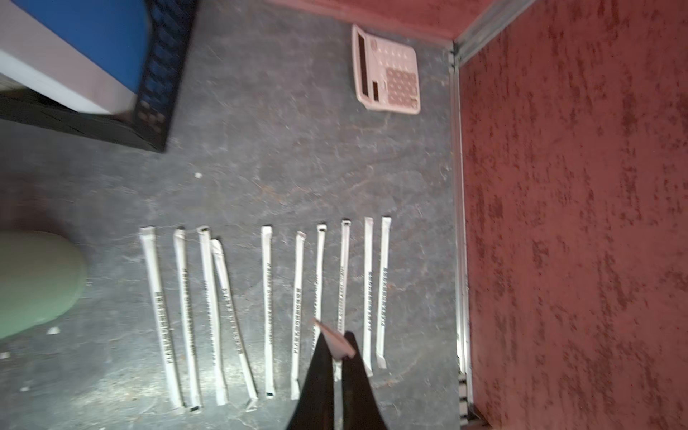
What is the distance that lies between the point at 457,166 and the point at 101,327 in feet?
2.03

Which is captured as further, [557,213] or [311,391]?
[557,213]

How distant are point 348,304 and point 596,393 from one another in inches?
13.51

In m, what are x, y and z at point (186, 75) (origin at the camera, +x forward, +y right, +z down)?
(0.359, -0.227, -0.187)

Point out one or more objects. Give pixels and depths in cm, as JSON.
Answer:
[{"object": "pinkish calculator", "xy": [387, 71], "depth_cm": 42.9}]

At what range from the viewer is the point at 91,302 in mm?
308

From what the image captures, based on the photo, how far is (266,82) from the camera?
0.39 meters

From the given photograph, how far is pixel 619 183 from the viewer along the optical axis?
300 millimetres

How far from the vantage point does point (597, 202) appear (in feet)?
1.05

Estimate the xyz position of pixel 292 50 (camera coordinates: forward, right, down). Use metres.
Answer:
(0.409, -0.080, -0.253)

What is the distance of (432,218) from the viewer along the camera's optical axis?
1.508 ft

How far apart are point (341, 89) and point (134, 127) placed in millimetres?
305

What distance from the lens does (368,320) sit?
1.329 ft

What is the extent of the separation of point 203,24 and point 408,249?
0.48m

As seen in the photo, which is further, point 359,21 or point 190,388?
point 359,21

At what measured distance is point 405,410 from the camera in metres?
0.42

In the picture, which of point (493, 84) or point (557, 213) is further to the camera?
point (493, 84)

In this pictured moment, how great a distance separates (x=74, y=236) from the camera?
30.7cm
